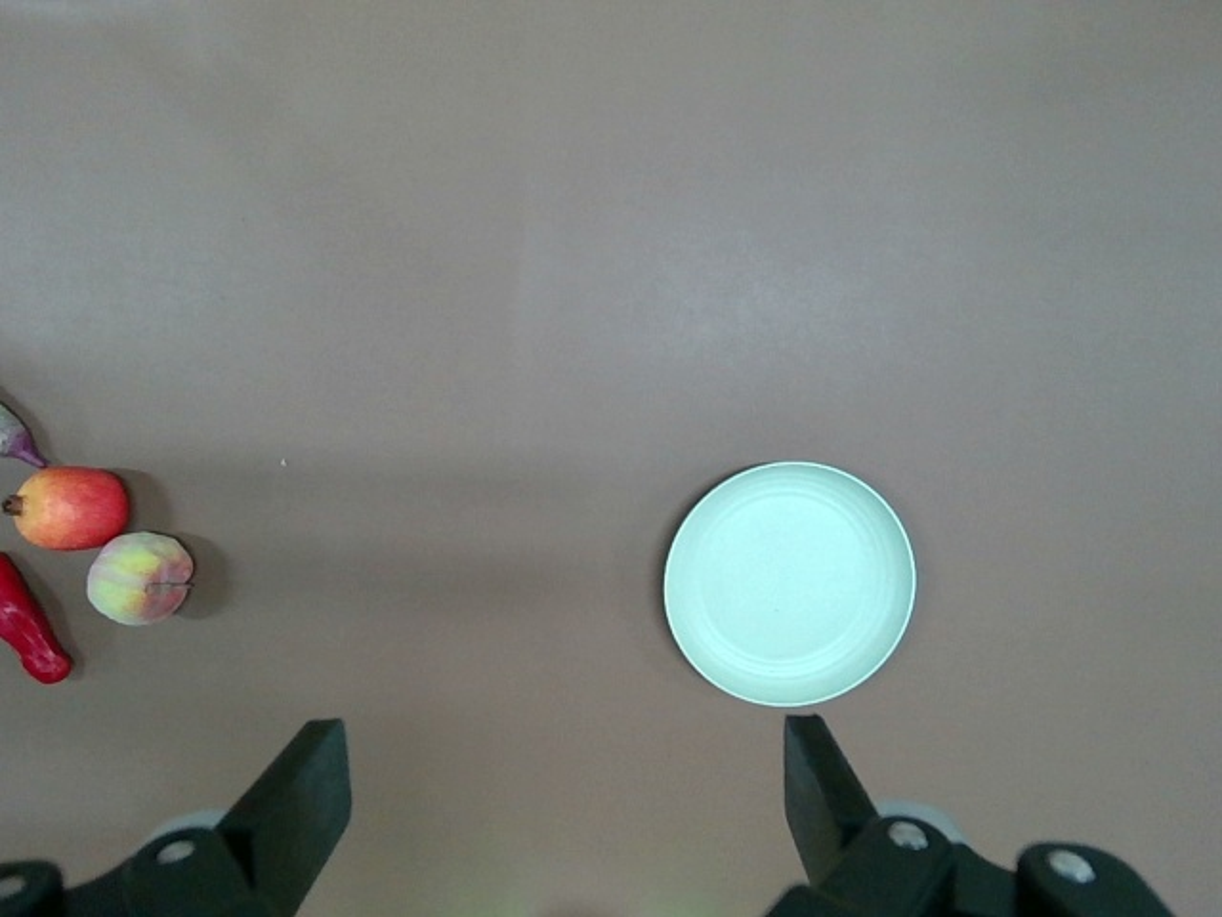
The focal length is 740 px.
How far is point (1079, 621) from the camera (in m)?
0.677
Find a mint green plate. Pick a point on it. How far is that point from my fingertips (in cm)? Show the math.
Where the fingertips would meet: pixel (566, 730), depth ≈ 16.4 cm
Mint green plate: pixel (791, 568), depth ≈ 66.9 cm
Ahead = object depth − fingertip depth = 66.9 − 16.4 = 50.5 cm
Right of the fingertips ≈ 17.0 cm
Down from the fingertips ≈ 3.7 cm
Straight-line distance = √(ahead² + right² + down²) = √(50.5² + 17.0² + 3.7²) = 53.4 cm
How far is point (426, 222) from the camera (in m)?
0.640
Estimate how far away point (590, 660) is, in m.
0.688
